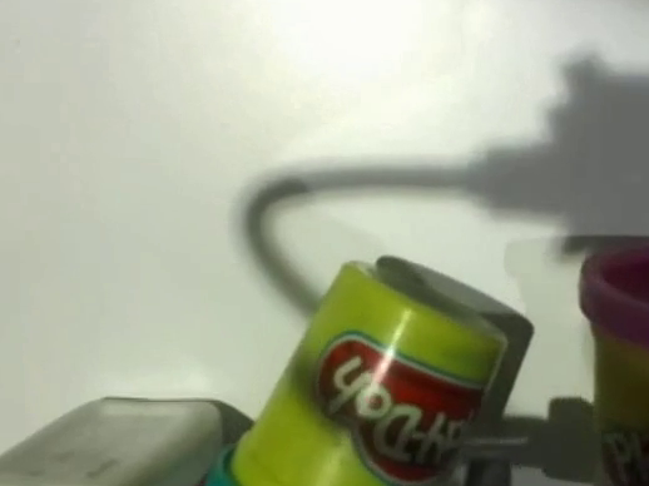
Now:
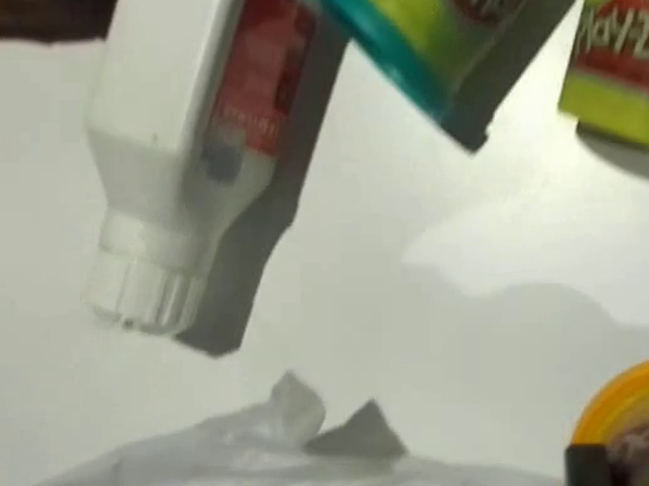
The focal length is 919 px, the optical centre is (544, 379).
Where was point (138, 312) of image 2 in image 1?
out of view
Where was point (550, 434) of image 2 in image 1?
out of view
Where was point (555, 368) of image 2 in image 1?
out of view
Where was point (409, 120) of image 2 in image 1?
out of view
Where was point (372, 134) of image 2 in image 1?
out of view
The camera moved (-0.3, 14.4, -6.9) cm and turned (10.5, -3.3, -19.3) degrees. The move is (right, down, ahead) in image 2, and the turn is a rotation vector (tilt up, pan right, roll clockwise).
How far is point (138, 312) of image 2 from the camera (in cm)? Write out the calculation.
Match in image 1: out of view, so can't triangulate
Depth by eye ≈ 26.4 cm
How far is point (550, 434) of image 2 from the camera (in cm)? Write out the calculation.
Match in image 1: out of view, so can't triangulate
Depth by eye ≈ 29.6 cm
